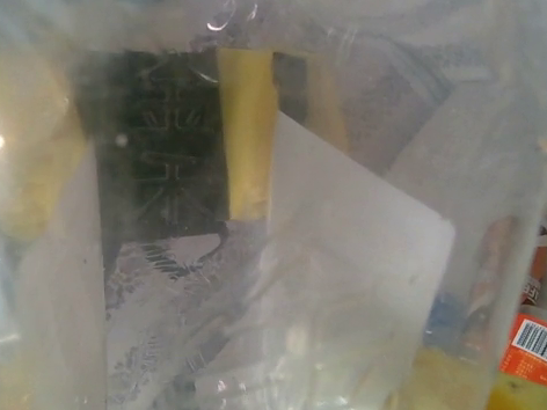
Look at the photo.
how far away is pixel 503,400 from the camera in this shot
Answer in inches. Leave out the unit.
2.7

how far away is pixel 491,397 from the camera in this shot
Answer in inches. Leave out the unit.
2.7

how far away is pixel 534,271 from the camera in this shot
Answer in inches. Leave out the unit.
17.7

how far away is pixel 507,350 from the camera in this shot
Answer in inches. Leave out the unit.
15.3

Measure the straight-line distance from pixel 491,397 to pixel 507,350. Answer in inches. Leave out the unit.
14.4

